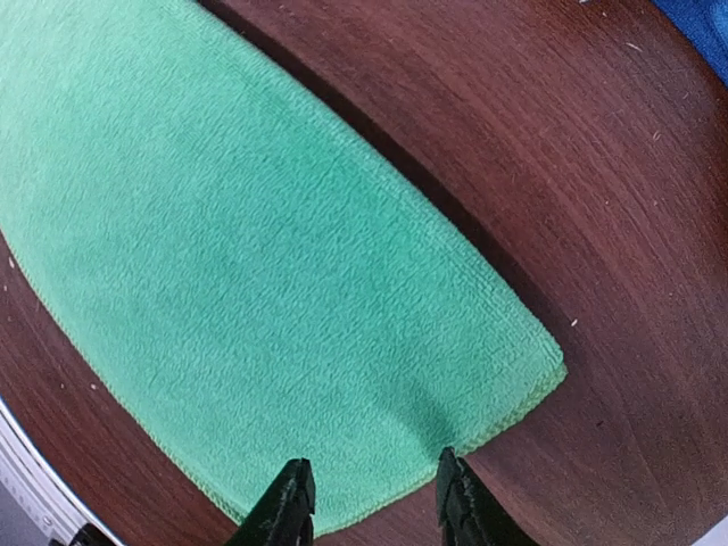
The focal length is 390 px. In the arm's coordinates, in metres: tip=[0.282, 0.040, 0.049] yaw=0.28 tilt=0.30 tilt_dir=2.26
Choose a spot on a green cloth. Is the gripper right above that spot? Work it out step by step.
Green cloth: pixel (262, 289)
Spot straight below the gripper: (387, 416)
Offset right in the image ~ -0.042 m
Offset up in the image ~ 0.043 m
Image right, in the arm's axes = (cos(yaw), sin(yaw)) = (cos(0.28), sin(0.28)) = (0.961, 0.276)
Image up, in the arm's axes = (-sin(yaw), cos(yaw)) = (-0.276, 0.961)
Move = offset right * image right + offset up * image up = -0.042 * (0.961, 0.276) + 0.043 * (-0.276, 0.961) = (-0.052, 0.030) m
Goal = tip + move = (0.282, 0.040) + (-0.052, 0.030) = (0.230, 0.070) m
Length of the move = sqrt((-0.052)**2 + 0.030**2) = 0.060 m
Lined up (within 0.02 m)? 0.060 >= 0.02, so no
